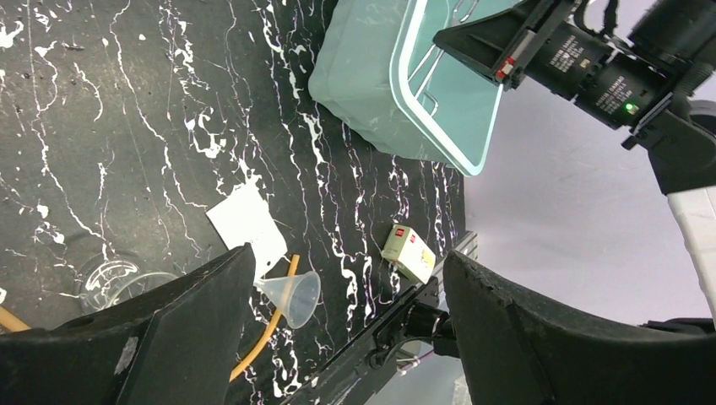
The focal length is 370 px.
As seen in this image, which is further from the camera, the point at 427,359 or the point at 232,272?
the point at 427,359

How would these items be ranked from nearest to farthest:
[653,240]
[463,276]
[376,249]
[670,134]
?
[463,276] → [670,134] → [376,249] → [653,240]

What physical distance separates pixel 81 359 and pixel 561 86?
1.334 feet

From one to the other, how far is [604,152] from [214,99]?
63.0 cm

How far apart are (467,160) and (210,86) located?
278mm

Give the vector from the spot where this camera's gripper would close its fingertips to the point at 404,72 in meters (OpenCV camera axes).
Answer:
(0.047, -0.129, 0.153)

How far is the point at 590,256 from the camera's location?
69.8 cm

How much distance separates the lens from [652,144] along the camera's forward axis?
0.310 m

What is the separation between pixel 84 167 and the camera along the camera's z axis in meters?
0.263

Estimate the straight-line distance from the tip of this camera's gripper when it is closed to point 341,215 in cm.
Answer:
33.6

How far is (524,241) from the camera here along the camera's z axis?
76.9cm

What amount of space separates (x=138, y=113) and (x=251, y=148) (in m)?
0.106

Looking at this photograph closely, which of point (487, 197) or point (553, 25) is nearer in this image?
point (553, 25)

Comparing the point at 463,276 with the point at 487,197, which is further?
the point at 487,197

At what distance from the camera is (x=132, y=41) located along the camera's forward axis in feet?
0.906

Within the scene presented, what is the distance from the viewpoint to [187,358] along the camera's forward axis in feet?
0.289

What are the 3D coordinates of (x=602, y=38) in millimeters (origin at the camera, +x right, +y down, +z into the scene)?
(227, -152, 326)

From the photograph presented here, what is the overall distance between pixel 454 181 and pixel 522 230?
183 millimetres

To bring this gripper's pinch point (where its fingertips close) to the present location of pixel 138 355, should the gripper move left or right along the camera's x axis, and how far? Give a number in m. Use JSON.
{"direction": "left", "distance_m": 0.038}

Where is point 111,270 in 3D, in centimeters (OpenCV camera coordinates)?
(-18.9, 5.1, 28.5)

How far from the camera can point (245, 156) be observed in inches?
14.33

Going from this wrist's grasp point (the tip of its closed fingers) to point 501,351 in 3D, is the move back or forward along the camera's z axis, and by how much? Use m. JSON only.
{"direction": "back", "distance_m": 0.061}

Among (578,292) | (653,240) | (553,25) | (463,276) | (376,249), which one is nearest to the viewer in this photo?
(463,276)

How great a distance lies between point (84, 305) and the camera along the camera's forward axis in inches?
10.75

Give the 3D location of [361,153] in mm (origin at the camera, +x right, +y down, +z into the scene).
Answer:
(14, -71, 501)

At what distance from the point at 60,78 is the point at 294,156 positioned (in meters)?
0.215

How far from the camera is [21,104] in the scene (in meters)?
0.233
